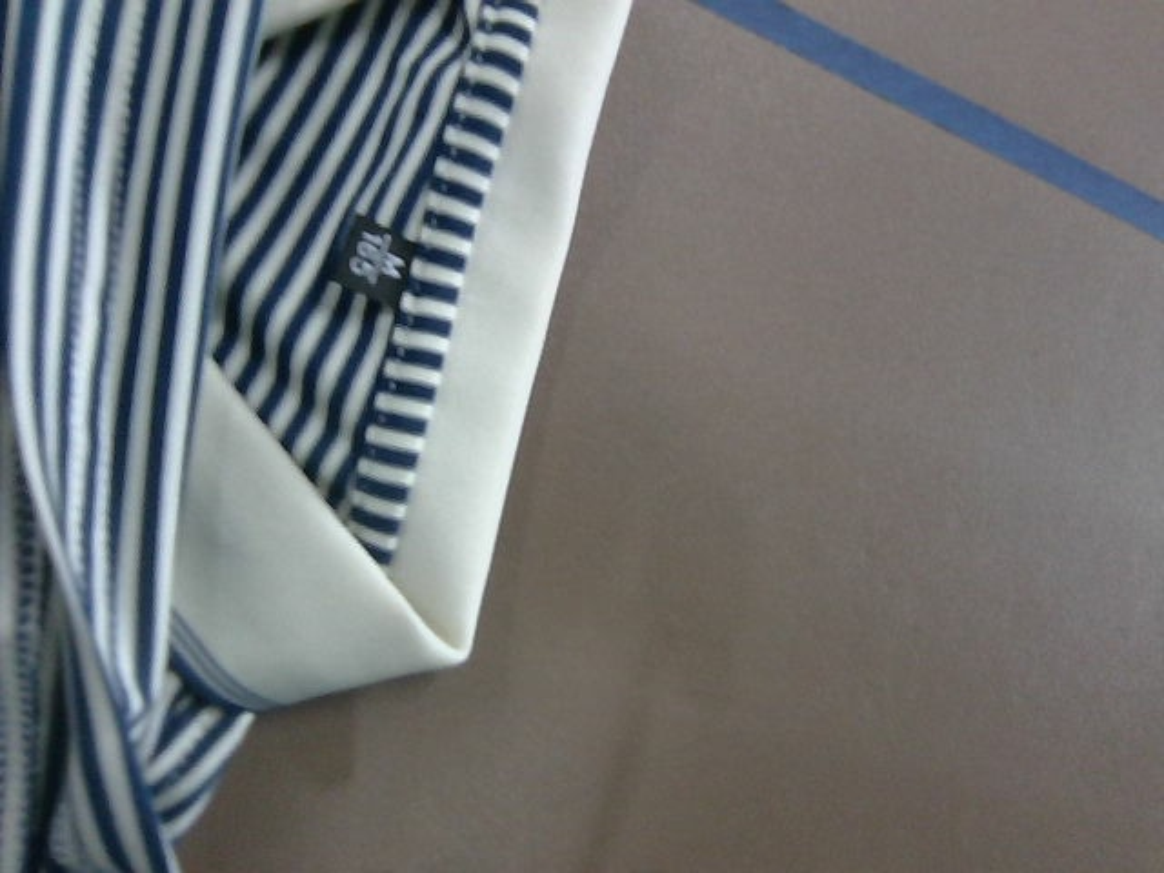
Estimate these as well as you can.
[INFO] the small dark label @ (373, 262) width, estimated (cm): 1.3
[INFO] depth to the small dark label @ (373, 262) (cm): 16.3
